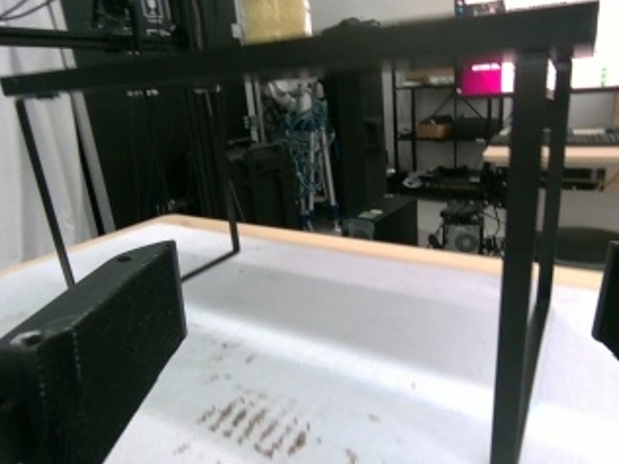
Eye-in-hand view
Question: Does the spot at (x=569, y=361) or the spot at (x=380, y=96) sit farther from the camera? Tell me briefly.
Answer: Probably the spot at (x=380, y=96).

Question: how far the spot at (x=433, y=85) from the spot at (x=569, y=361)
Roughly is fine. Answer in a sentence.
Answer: My estimate is 2.9 m.

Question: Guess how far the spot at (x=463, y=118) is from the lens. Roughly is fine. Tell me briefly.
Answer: Depth: 2.9 m.

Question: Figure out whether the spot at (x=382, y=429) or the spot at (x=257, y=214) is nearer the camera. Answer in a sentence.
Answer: It looks like the spot at (x=382, y=429) is nearer.

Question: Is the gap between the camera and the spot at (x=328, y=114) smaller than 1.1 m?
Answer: no

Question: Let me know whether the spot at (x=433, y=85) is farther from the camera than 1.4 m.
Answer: yes

